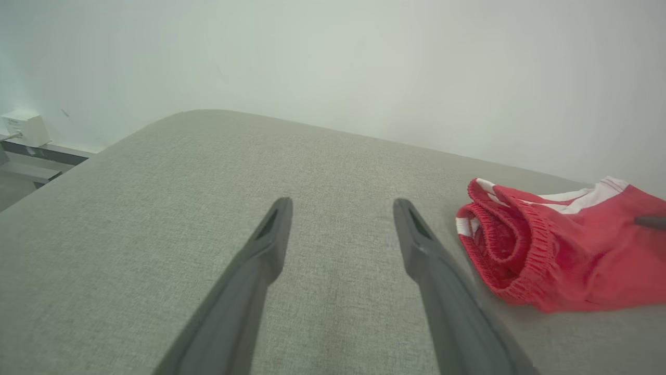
Which sits further from the lens, the point at 610,105 or the point at 317,172?
point at 610,105
For my depth test, please say which of the point at 160,242 and the point at 409,56 is the farther object.
point at 409,56
Need to know the nearer one: the point at 136,262 or the point at 93,355.
point at 93,355
I'd like the distance from the camera to the point at 245,24. Report lengths in cm. Just the number.
52.4
For the log: distance between the point at 160,242 and the point at 93,355, in cm? Just the number.
8.8
